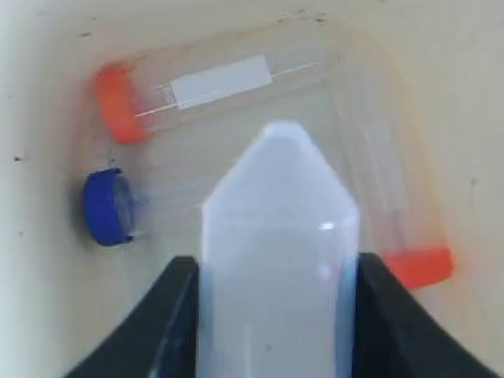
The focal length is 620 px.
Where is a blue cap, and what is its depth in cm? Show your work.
Position in the image: (108, 204)
Edge pixels: (105, 170), (112, 245)
Apparent size = √((112 − 105)² + (245 − 170)²) = 75 px
True size ≈ 3.3 cm
Depth = focal length × true size / apparent size = 620 × 3.3 / 75 = 27.3 cm
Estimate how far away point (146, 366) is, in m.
0.076
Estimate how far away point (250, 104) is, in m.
0.283
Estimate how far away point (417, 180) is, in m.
0.277
